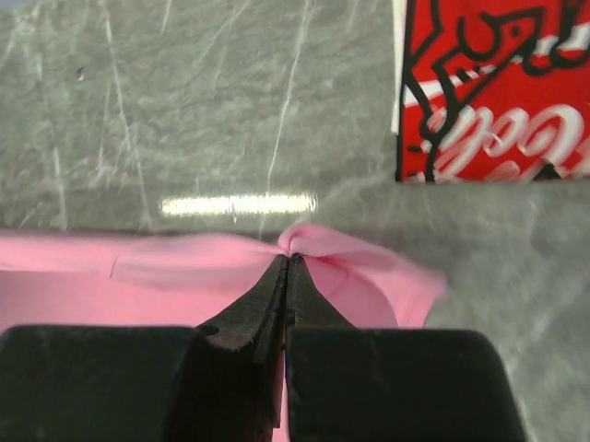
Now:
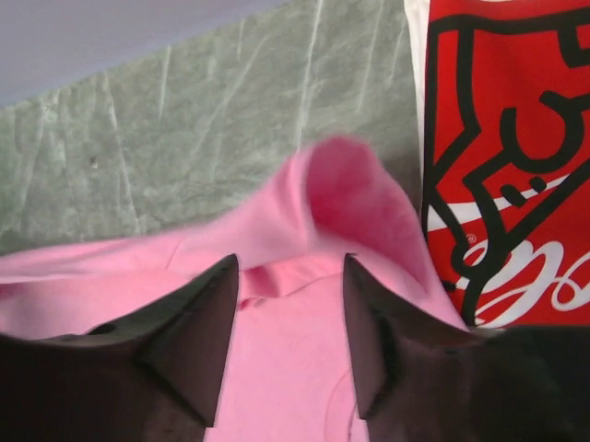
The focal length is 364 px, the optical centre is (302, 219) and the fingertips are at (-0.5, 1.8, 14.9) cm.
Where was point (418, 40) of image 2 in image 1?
out of view
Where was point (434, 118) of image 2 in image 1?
[413, 22]
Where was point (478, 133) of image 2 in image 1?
[442, 32]
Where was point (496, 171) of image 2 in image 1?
[453, 58]
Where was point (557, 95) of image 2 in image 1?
[488, 14]
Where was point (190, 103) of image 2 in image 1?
[196, 20]
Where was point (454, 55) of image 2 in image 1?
out of view
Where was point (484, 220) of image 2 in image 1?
[444, 93]
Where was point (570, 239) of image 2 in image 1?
[496, 107]
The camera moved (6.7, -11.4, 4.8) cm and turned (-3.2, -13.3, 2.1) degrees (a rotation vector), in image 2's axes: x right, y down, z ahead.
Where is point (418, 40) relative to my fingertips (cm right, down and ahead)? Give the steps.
Same point in image 1: out of view, so can't triangulate
Depth ≈ 20.3 cm
Right of the camera = (x − centre x) × depth / focal length = (418 − 302) × 20.3 / 364 = 6.5 cm
Down from the camera = (y − centre y) × depth / focal length = (40 − 219) × 20.3 / 364 = -10.0 cm
From the fingertips = (right, down, depth) − fingertips = (6.5, -10.0, 20.3) − (-0.5, 1.8, 14.9) = (7.0, -11.8, 5.4) cm
Between the fingers? no
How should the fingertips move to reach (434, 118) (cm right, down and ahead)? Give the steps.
Same point in image 1: (413, 22)
Lens distortion: small
Without the rotation = (413, 22) rotated by (3.2, 13.3, -2.1) degrees = (511, -35)
Parallax in y = -35 − 118 = -153 px
Pixels from centre = -35 − 219 = -254 px
Depth = (focal length × move down − pixels from centre × move ahead) / parallax = (364 × (-11.4) − (-254) × 4.8) / (-153) = (-4149.6 − (-1219.2)) / (-153) = -2930.4 / (-153) = 19.2 cm
Right of the camera = (x − centre x) × depth / focal length = (434 − 302) × 19.2 / 364 = 7.0 cm
Down from the camera = (y − centre y) × depth / focal length = (118 − 219) × 19.2 / 364 = -5.3 cm
From the fingertips = (right, down, depth) − fingertips = (7.0, -5.3, 19.2) − (-0.5, 1.8, 14.9) = (7.5, -7.1, 4.3) cm
Between the fingers? no
